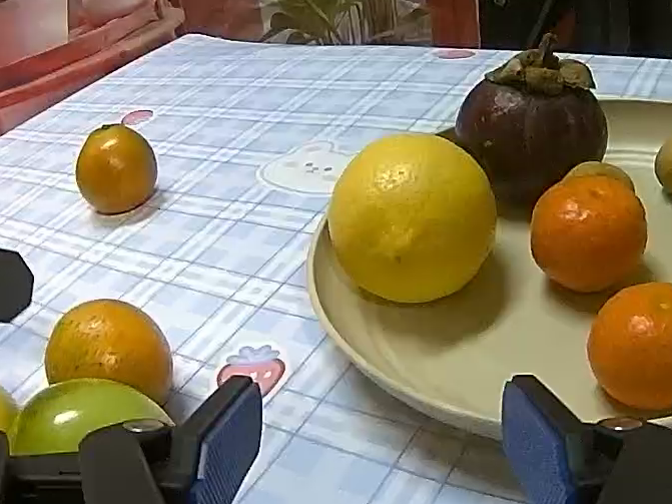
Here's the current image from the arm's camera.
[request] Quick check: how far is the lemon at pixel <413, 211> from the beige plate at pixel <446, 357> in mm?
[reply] 48 millimeters
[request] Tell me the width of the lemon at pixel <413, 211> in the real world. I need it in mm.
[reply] 55 millimeters
